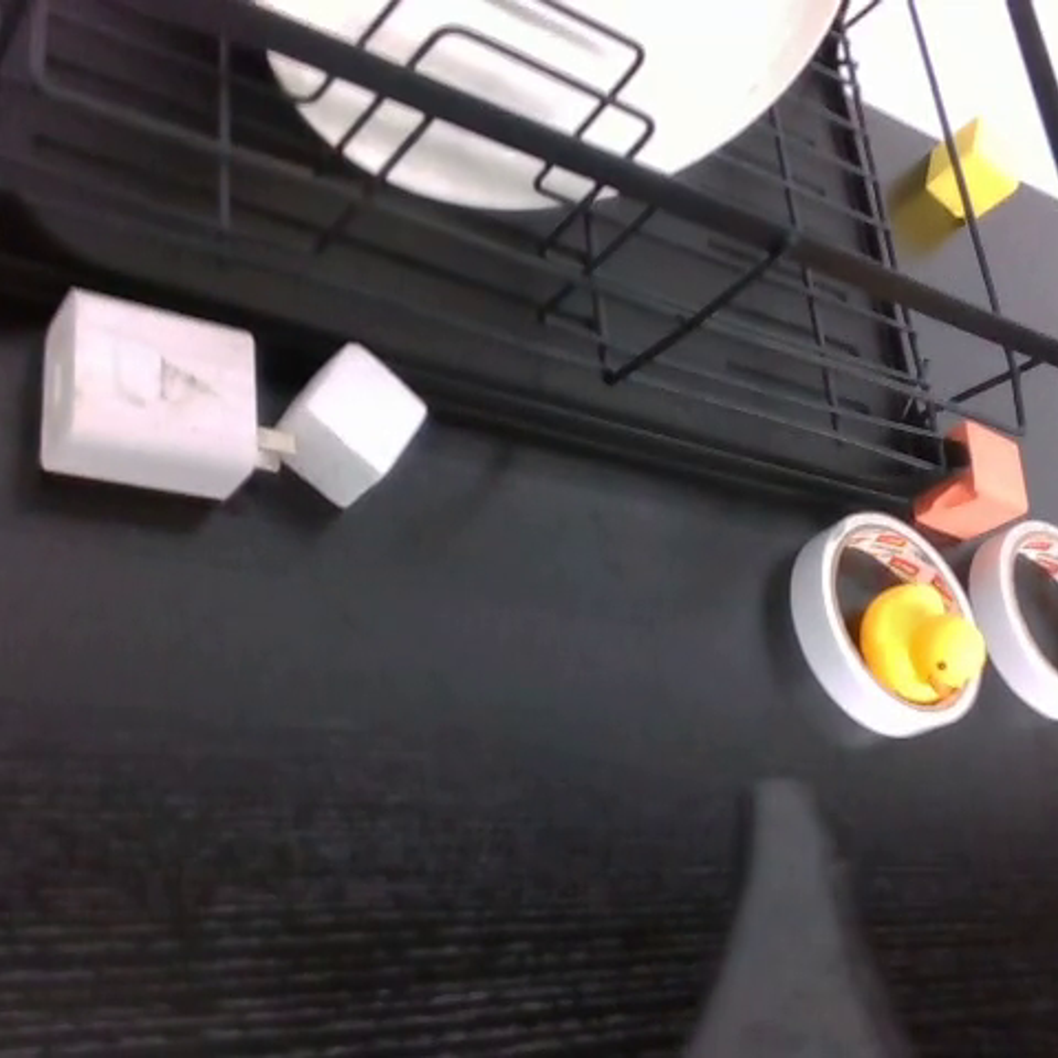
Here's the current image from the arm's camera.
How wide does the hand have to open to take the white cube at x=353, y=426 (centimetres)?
It measures about 3.8 cm.

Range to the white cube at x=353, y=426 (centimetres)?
It's roughly 42.9 cm from the lens.

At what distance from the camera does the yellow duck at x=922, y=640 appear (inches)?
The depth is 21.5 in.

